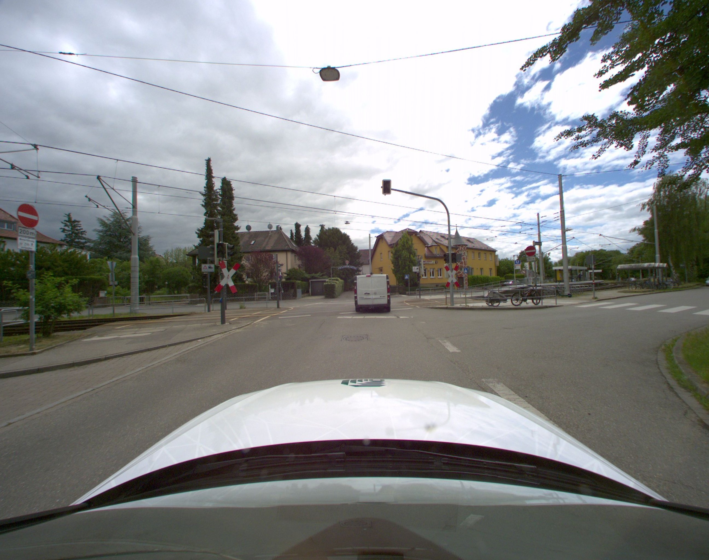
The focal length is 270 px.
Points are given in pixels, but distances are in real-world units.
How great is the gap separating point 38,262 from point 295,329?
3151 cm

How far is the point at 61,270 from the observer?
973 inches

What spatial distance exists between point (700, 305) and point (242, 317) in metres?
23.4

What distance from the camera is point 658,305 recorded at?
1379 cm

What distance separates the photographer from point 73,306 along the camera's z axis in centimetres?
807

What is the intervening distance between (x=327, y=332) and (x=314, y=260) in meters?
34.6

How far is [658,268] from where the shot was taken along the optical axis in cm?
3069

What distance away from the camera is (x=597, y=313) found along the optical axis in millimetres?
11505

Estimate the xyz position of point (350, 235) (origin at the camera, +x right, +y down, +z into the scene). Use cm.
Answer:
(-198, -914, 5705)

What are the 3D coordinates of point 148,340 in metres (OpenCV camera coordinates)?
(-6.18, 1.79, 7.79)

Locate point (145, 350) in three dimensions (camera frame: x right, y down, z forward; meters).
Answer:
(-5.42, 1.81, 6.71)

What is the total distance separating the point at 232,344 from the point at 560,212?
977 inches

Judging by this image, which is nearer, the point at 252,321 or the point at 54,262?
the point at 252,321

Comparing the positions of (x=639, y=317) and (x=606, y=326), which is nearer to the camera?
(x=606, y=326)

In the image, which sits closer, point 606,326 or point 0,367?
point 0,367

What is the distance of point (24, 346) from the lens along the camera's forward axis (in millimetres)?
7069

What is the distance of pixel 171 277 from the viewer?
33809 mm

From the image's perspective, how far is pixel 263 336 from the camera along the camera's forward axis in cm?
804

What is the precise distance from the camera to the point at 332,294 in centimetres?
3436

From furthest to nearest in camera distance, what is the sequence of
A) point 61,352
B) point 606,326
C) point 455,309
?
point 455,309
point 606,326
point 61,352

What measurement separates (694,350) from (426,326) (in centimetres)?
563

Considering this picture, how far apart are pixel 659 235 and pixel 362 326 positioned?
1869 inches

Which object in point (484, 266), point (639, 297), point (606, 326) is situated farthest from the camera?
point (484, 266)
